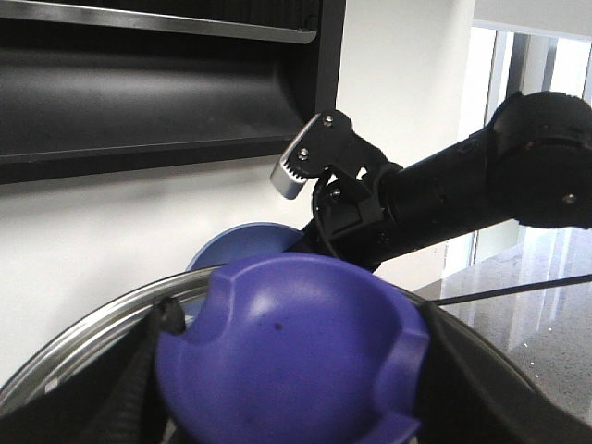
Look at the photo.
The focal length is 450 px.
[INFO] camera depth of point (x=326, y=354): 10.2 centimeters
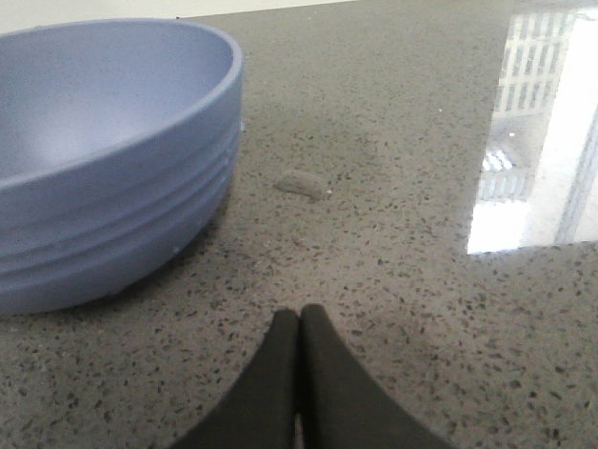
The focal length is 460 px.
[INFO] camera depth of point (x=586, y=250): 18.1 centimeters
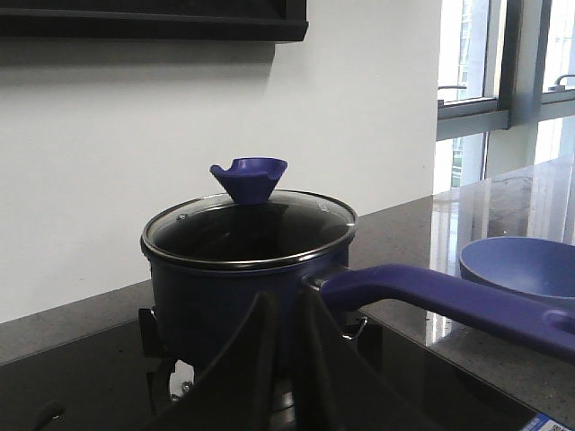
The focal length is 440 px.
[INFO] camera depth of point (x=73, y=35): 43.5 centimeters
